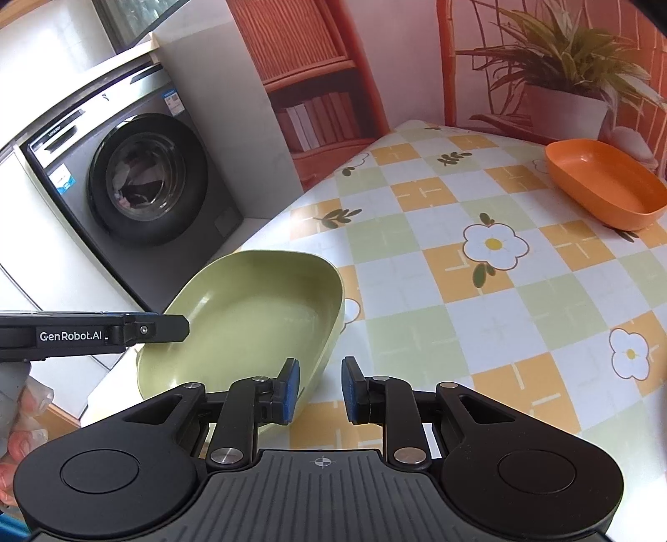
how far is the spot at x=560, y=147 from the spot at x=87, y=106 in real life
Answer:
1248 mm
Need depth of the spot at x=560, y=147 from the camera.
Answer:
247 mm
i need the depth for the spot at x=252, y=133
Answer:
1013 mm
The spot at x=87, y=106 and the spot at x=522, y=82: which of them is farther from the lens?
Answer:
The spot at x=87, y=106
